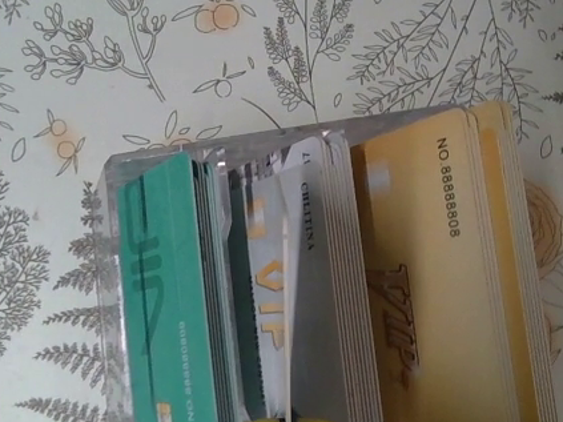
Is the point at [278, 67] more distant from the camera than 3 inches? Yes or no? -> Yes.
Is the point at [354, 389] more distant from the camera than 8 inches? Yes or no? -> No.
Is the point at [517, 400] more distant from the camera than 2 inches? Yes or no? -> Yes.
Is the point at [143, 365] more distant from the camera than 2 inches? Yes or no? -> Yes.
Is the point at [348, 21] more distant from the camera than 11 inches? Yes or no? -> No.
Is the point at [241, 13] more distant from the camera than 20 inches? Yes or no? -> No.
